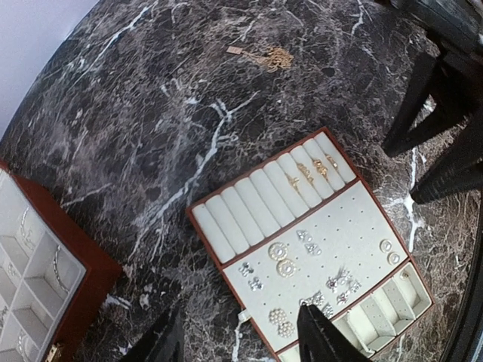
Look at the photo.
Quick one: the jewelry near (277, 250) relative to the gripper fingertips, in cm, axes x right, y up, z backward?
(3.3, -0.3, -11.5)
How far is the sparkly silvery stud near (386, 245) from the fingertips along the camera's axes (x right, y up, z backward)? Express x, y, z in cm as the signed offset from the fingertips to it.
(13.3, -0.3, -10.7)
